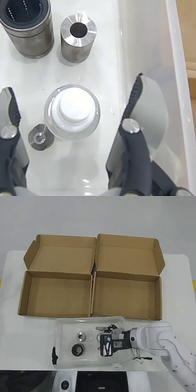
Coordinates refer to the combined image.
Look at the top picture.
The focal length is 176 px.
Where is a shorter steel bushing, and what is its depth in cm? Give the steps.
Position in the image: (78, 43)
Endpoints: (60, 38), (95, 37)
Size in pixels = sqrt((95 - 60)**2 + (38 - 37)**2) = 35 px
Actual size ~ 3.6 cm
Depth = focal length * actual size / size in pixels = 176 * 3.6 / 35 = 18.1 cm
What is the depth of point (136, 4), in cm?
20.5
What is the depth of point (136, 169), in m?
0.070
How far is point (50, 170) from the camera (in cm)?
20.5
